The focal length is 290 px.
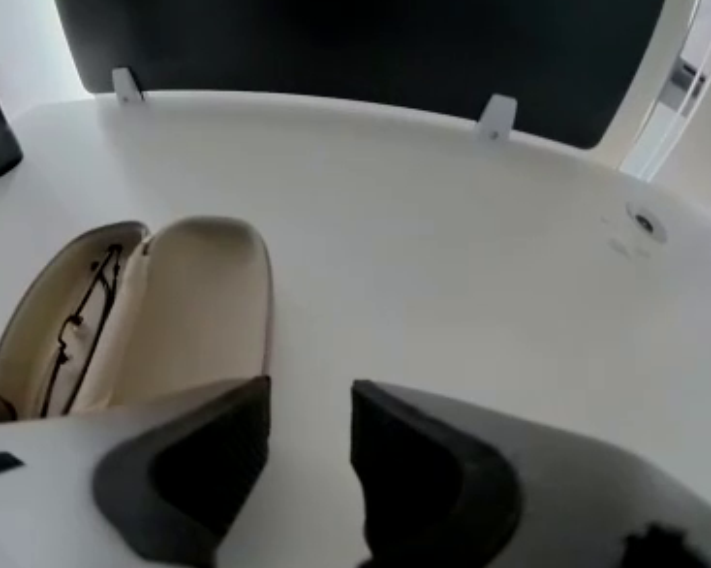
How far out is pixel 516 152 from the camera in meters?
0.323

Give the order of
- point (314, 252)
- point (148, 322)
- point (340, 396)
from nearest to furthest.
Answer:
point (148, 322), point (340, 396), point (314, 252)

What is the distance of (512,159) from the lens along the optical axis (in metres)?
0.311

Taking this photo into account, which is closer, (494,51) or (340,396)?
(340,396)

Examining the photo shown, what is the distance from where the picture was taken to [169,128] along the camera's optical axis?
0.914 feet

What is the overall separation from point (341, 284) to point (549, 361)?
148 millimetres

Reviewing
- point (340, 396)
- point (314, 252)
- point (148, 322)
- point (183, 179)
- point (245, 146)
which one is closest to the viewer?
point (148, 322)

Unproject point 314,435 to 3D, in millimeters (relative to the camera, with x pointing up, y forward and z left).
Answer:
(-79, 146, 19)

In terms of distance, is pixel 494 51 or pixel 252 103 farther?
pixel 252 103

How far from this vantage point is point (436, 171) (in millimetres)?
279

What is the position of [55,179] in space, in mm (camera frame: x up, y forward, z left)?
(105, 212, 335)

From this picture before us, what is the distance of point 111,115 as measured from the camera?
0.291 m

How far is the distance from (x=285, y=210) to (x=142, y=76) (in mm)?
343

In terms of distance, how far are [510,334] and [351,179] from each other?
18.2 cm

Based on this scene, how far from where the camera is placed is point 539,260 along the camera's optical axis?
23.0 cm

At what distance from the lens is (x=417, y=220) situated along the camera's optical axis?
23.9 cm

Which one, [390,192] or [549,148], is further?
[549,148]

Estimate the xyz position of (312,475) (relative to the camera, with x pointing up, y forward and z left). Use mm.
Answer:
(-96, 136, 19)

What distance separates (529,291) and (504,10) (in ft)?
0.914

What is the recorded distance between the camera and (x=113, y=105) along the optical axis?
1.009ft

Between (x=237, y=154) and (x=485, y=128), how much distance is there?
29.8 cm

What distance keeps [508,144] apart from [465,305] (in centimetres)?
26.1

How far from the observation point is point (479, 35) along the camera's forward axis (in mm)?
235
